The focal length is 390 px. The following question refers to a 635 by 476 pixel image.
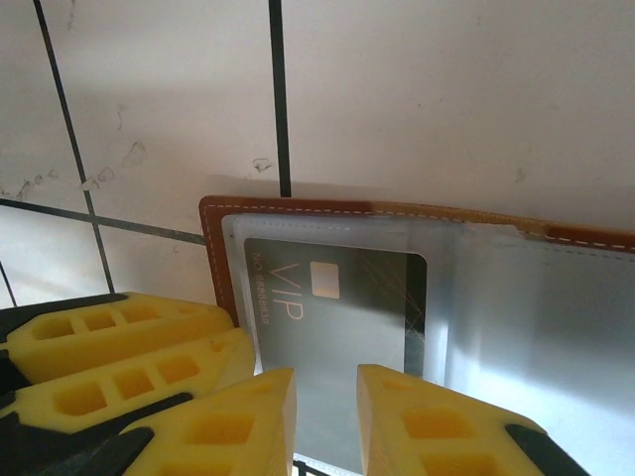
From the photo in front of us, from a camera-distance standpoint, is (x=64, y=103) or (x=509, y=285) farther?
(x=64, y=103)

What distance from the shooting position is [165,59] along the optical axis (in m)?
0.124

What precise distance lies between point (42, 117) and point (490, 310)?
0.184m

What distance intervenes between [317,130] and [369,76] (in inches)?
0.79

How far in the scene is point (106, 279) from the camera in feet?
0.605

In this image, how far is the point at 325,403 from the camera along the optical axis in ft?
0.423

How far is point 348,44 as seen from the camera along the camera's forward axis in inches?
3.84

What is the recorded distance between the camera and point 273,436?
0.202 ft

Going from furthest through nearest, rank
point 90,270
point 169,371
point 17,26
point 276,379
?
point 90,270
point 17,26
point 169,371
point 276,379

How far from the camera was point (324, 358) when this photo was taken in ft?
0.397

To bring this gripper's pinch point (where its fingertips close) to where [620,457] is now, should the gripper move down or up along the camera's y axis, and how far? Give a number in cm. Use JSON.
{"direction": "down", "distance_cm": 1.9}

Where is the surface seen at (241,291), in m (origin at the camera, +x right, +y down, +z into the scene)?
(-0.025, 0.016, 0.127)

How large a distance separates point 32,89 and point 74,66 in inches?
1.23

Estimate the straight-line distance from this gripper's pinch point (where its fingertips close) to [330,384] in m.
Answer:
0.033

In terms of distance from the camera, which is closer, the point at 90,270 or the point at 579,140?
the point at 579,140

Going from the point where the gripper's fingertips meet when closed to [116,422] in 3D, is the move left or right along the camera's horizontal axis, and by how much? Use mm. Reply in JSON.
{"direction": "left", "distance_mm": 46}

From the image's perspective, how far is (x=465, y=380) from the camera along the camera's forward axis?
10.4cm

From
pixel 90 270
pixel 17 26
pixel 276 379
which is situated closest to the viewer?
pixel 276 379

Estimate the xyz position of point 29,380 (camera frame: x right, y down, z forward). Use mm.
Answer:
(-77, 37, 104)

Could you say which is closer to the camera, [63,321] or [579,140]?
[579,140]

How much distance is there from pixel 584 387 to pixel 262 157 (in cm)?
10.6

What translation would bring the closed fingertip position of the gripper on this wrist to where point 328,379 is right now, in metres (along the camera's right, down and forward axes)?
(0.002, 0.009, 0.031)

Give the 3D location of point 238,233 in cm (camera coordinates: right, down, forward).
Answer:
(-2.4, -0.3, 11.7)

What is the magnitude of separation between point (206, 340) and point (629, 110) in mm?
118

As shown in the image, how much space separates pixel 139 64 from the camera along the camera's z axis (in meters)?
0.129

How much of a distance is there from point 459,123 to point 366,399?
0.066 metres

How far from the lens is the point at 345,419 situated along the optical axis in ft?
0.421
